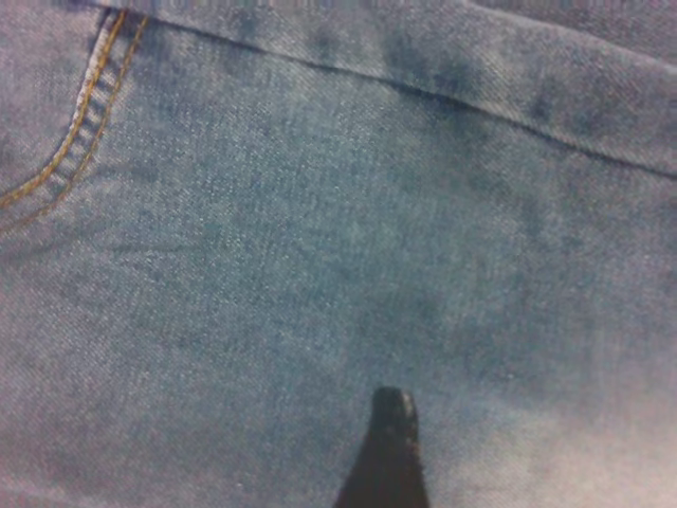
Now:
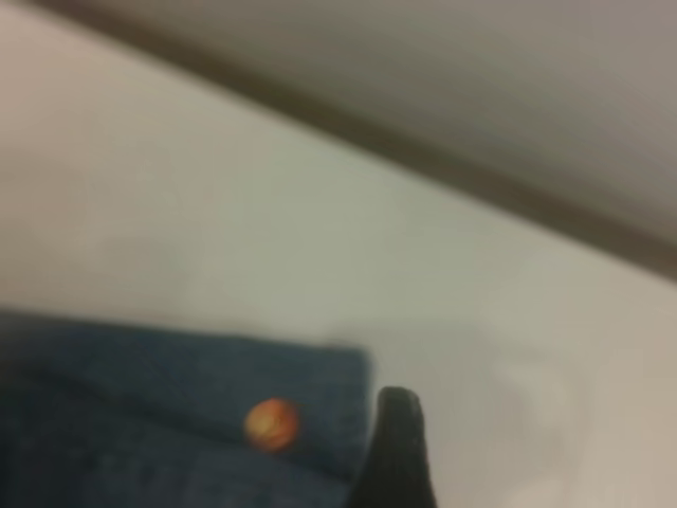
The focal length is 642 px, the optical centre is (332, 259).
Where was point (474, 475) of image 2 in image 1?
out of view
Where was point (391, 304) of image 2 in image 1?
out of view
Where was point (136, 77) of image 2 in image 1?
out of view
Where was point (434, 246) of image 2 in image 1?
out of view
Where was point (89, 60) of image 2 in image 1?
out of view
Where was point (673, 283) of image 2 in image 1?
out of view
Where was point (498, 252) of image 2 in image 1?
out of view
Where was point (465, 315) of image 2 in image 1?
out of view
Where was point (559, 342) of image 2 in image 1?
out of view
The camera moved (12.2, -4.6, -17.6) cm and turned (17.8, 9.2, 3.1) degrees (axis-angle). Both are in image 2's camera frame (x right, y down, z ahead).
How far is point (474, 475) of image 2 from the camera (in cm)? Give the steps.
In image 1: out of view, so can't triangulate
Depth by eye ≈ 38.7 cm
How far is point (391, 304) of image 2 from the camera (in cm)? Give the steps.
In image 1: out of view, so can't triangulate
Depth by eye ≈ 40.7 cm
